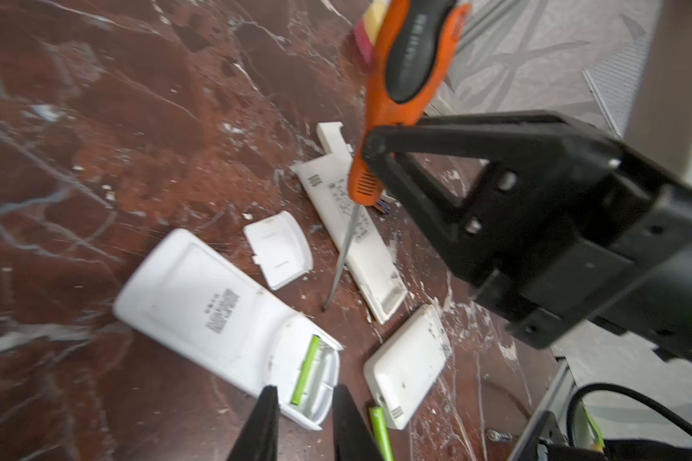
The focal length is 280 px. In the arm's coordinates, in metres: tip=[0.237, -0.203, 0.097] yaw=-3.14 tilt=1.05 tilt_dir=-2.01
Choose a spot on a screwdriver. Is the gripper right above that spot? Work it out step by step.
Screwdriver: at (418, 38)
Where the gripper would land: (210, 395)
Error right in the image ≈ 0.013 m
Error up in the image ≈ 0.123 m
Image right, in the arm's axes = (cos(yaw), sin(yaw)) = (cos(-3.14), sin(-3.14)) = (-1.000, -0.002)
Image up, in the arm's axes = (-sin(yaw), cos(yaw)) = (0.002, -1.000)
Move = error right × image right + error up × image up = 0.013 × (-1.000, -0.002) + 0.123 × (0.002, -1.000) = (-0.013, -0.123) m
Target = tip + move = (0.237, -0.203) + (-0.013, -0.123) = (0.224, -0.326) m
Length of the move = √((-0.013)² + (-0.123)²) = 0.124 m
Lined up (within 0.02 m)? 0.124 ≥ 0.02, so no
